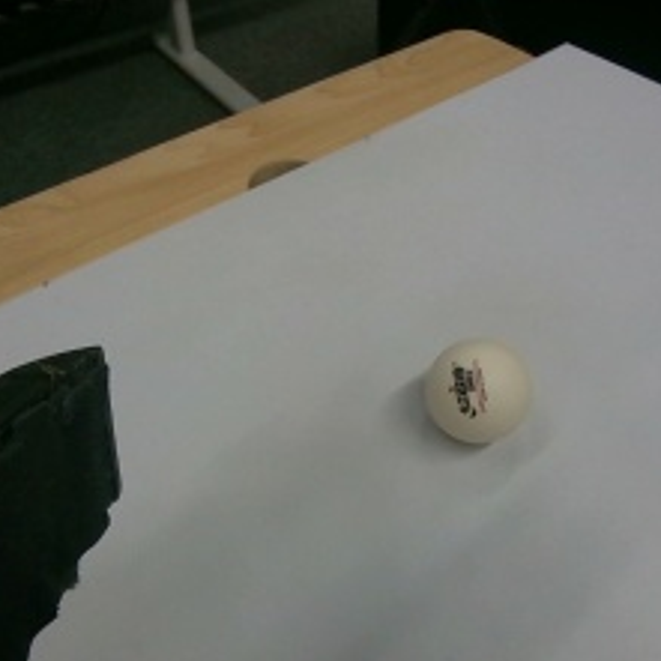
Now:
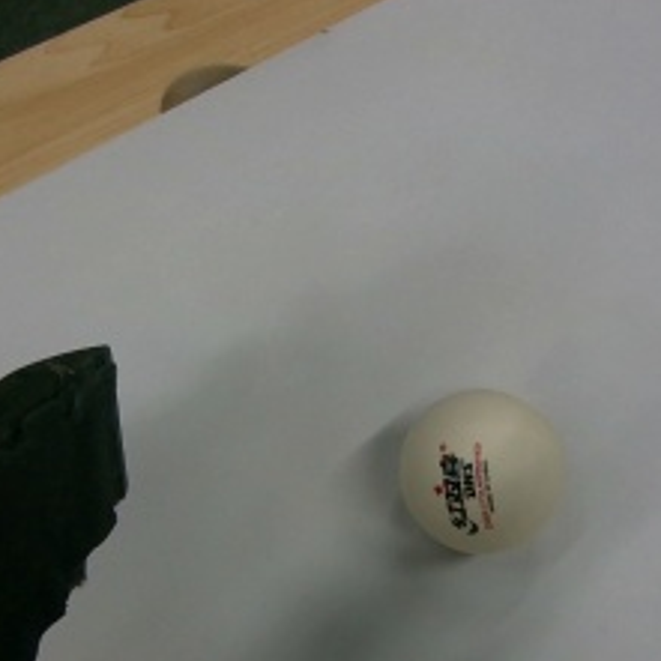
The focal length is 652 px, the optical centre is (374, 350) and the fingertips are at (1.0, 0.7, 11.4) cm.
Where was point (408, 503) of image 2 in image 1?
[430, 413]
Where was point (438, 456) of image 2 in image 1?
[450, 369]
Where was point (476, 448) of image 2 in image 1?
[474, 362]
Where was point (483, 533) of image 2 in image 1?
[479, 416]
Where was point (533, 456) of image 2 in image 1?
[515, 380]
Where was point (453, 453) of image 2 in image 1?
[460, 365]
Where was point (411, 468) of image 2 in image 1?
[432, 390]
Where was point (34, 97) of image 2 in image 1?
[158, 178]
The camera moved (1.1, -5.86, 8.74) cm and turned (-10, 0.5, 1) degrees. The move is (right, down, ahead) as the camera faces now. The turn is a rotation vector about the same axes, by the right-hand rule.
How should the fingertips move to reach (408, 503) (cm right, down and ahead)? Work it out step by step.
Match in image 1: (430, 413)
Lens distortion: small
With the camera's turn undone = (430, 413) rotated by (10, -0.5, -1) degrees = (424, 298)
Shift in y = 298 − 503 = -205 px
Pixels from centre = 298 − 350 = -52 px
Depth = (focal length × move down − pixels from centre × move ahead) / shift = (652 × (-5.86) − (-52) × 8.74) / (-205) = (-3820.72 − (-454.48)) / (-205) = -3366.24 / (-205) = 16.4 cm
Right of the camera = (x − centre x) × depth / focal length = (408 − 374) × 16.4 / 652 = 0.9 cm
Down from the camera = (y − centre y) × depth / focal length = (503 − 350) × 16.4 / 652 = 3.8 cm
Offset = (right, down, depth) − fingertips = (0.9, 3.8, 16.4) − (1.0, 0.7, 11.4) = (-0.1, 3.1, 5.0) cm
Between the fingers? no
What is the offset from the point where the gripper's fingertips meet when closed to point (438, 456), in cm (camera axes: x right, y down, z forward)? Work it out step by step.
Match in image 1: (450, 369)
Lens distortion: small
With the camera's turn undone = (450, 369) rotated by (10, -0.5, -1) degrees = (444, 253)
Shift in y = 253 − 456 = -203 px
Pixels from centre = 253 − 350 = -97 px
Depth = (focal length × move down − pixels from centre × move ahead) / shift = (652 × (-5.86) − (-97) × 8.74) / (-203) = (-3820.72 − (-847.78)) / (-203) = -2972.94 / (-203) = 14.6 cm
Right of the camera = (x − centre x) × depth / focal length = (438 − 374) × 14.6 / 652 = 1.4 cm
Down from the camera = (y − centre y) × depth / focal length = (456 − 350) × 14.6 / 652 = 2.4 cm
Offset = (right, down, depth) − fingertips = (1.4, 2.4, 14.6) − (1.0, 0.7, 11.4) = (0.4, 1.7, 3.2) cm
Between the fingers? no
